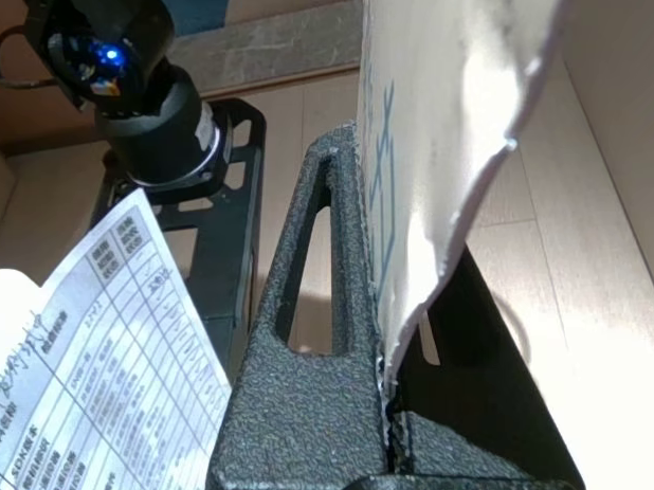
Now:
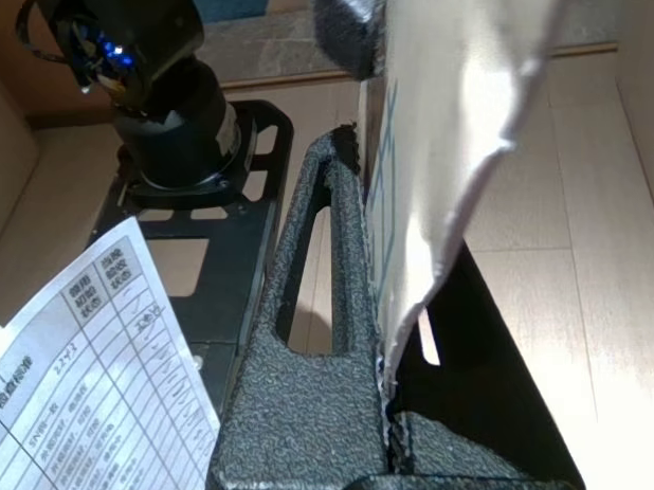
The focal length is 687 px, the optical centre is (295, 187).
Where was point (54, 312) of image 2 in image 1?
[81, 273]
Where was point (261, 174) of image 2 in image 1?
[240, 164]
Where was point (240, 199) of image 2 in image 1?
[223, 188]
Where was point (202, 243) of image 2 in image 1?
[192, 233]
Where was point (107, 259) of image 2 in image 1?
[121, 227]
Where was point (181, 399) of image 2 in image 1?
[192, 356]
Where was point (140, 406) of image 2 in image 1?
[157, 360]
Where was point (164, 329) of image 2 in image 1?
[173, 291]
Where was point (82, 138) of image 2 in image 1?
[56, 160]
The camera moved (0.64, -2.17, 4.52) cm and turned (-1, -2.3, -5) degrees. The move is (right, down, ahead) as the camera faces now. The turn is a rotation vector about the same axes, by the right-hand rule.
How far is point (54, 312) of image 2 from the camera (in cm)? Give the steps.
Same point in image 1: (81, 273)
Lens distortion: small
With the camera's turn undone = (81, 273) rotated by (1, 2.3, 5) degrees = (105, 242)
Shift in y = 242 - 312 = -70 px
Pixels from centre = 242 - 187 = 55 px
Depth = (focal length * move down - pixels from centre * move ahead) / shift = (687 * (-2.17) - 55 * 4.52) / (-70) = (-1490.79 - 248.6) / (-70) = -1739.39 / (-70) = 24.8 cm
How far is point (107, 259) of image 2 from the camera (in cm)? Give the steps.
Same point in image 1: (121, 227)
Lens distortion: small
With the camera's turn undone = (121, 227) rotated by (1, 2.3, 5) degrees = (148, 201)
Shift in y = 201 - 259 = -58 px
Pixels from centre = 201 - 187 = 14 px
Depth = (focal length * move down - pixels from centre * move ahead) / shift = (687 * (-2.17) - 14 * 4.52) / (-58) = (-1490.79 - 63.28) / (-58) = -1554.07 / (-58) = 26.8 cm
